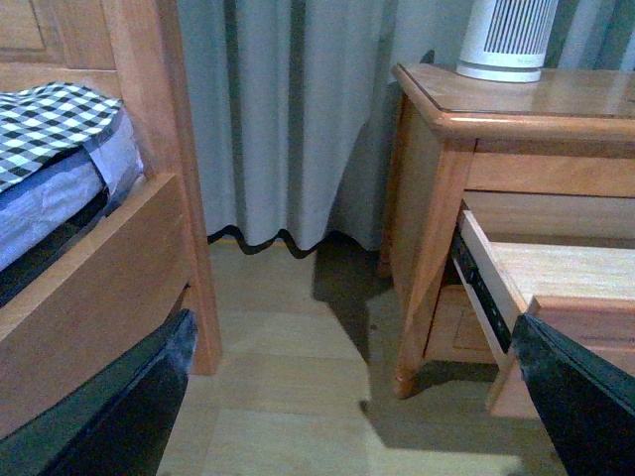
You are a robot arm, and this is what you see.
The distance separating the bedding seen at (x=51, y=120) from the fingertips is 39cm.
